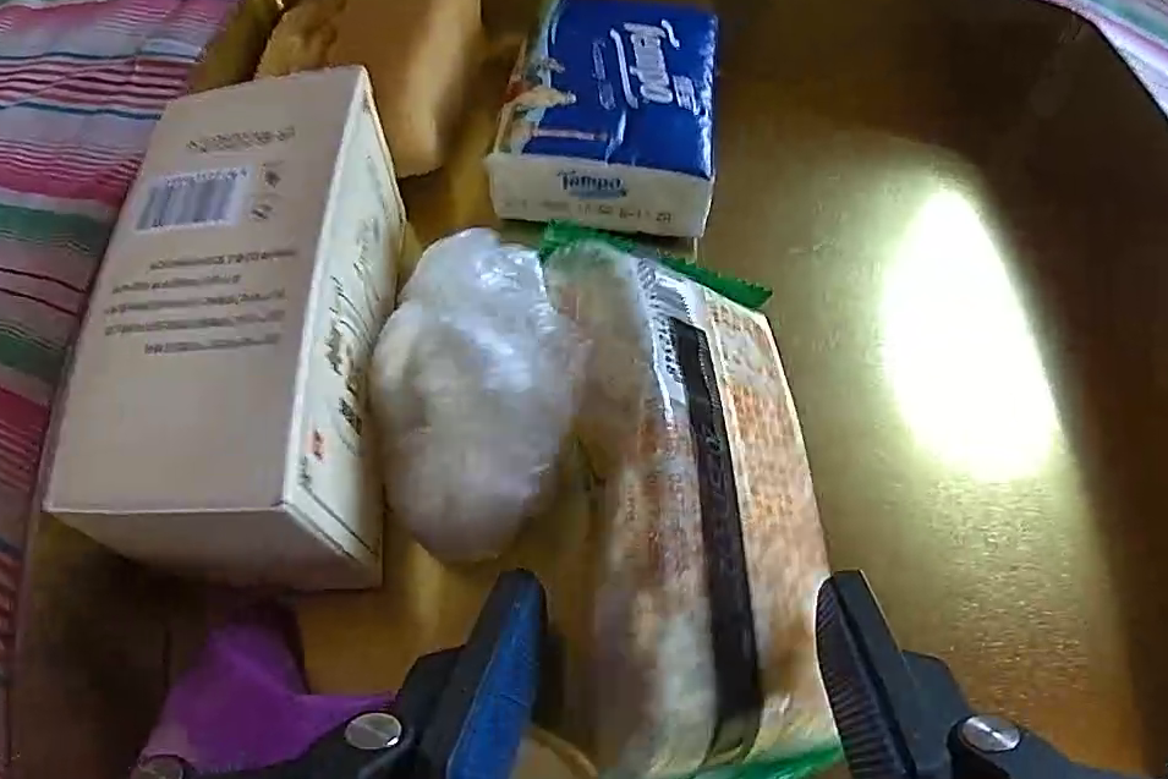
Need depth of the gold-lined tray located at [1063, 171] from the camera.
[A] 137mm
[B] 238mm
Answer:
[B] 238mm
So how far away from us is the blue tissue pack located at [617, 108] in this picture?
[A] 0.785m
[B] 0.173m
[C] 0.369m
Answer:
[B] 0.173m
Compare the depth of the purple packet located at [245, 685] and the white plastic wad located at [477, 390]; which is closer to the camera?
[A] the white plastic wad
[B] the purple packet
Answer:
[B] the purple packet
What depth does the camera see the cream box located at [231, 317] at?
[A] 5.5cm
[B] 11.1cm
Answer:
[B] 11.1cm
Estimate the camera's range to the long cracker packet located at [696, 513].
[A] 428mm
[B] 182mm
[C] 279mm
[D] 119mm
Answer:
[D] 119mm
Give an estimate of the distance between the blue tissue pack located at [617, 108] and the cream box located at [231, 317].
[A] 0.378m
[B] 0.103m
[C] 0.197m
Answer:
[B] 0.103m
